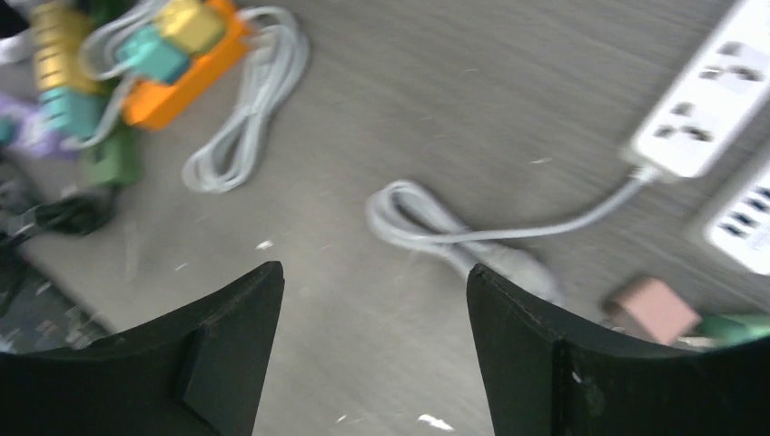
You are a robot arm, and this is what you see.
Prompt: If you pan a magnifier upward starting at the photo's bottom edge, which of the yellow plug at pixel (188, 23) or the white socket strip at pixel (701, 113) does it pass over first?
a. the white socket strip
b. the yellow plug
Response: a

Prompt: If a left-to-right scan line sweeps across the photo, does it pass the gripper before or after the white socket strip at pixel (701, 113)?
a. before
b. after
Response: a

Prompt: If you sort the yellow plug at pixel (188, 23) and the white socket strip at pixel (701, 113) by negative x ascending, which is at index 0, the yellow plug at pixel (188, 23) or the white socket strip at pixel (701, 113)?
a. the yellow plug
b. the white socket strip
Response: b

Prompt: Would pulling the yellow plug at pixel (188, 23) to the left bring it closer to the centre of the photo?
a. yes
b. no
Response: b

